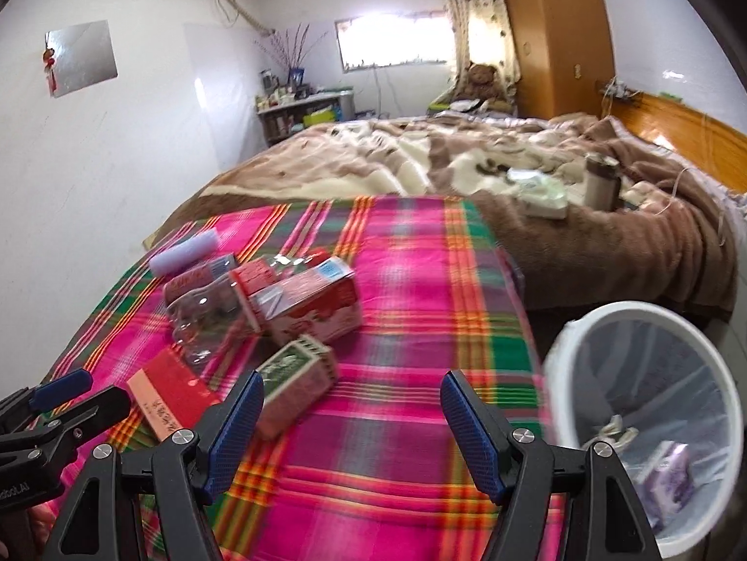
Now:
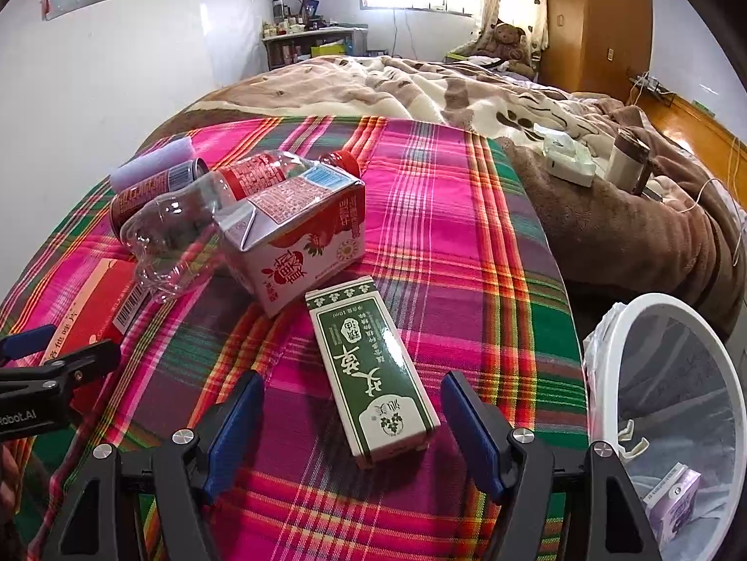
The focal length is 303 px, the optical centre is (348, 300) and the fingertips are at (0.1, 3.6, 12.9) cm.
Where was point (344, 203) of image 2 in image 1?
[341, 288]
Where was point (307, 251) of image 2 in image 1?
[315, 320]
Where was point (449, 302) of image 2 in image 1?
[429, 344]
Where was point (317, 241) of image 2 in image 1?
[323, 313]
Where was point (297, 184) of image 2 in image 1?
[310, 276]
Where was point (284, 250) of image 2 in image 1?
[297, 319]
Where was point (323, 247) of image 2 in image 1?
[329, 318]
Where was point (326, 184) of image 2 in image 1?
[328, 276]
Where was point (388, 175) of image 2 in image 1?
[379, 253]
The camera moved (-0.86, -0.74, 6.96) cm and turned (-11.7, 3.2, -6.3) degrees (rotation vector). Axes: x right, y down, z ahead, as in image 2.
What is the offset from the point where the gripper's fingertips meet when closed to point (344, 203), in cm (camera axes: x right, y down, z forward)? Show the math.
Match in image 1: (341, 288)
Lens distortion: too large to triangulate
Depth by eye ≈ 14.3 cm
Right of the camera = (x − centre x) × depth ÷ focal length = (344 − 348) × 14.3 ÷ 303 = -0.2 cm
Down from the camera = (y − centre y) × depth ÷ focal length = (203 − 300) × 14.3 ÷ 303 = -4.6 cm
Offset = (right, down, depth) − fingertips = (-0.2, -4.6, 14.3) − (0.1, 3.6, 12.9) = (-0.3, -8.2, 1.4) cm
Between the fingers? no
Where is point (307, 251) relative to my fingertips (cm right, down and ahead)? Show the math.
Match in image 1: (315, 320)
Lens distortion: small
With the camera's turn undone = (315, 320) rotated by (11.7, -3.2, 6.3) degrees = (299, 253)
Disparity in x = 299 − 307 = -8 px, too small to triangulate
Depth by eye ≈ 14.5 cm
Right of the camera = (x − centre x) × depth ÷ focal length = (307 − 348) × 14.5 ÷ 303 = -2.0 cm
Down from the camera = (y − centre y) × depth ÷ focal length = (251 − 300) × 14.5 ÷ 303 = -2.3 cm
Offset = (right, down, depth) − fingertips = (-2.0, -2.3, 14.5) − (0.1, 3.6, 12.9) = (-2.1, -5.9, 1.6) cm
Between the fingers? no
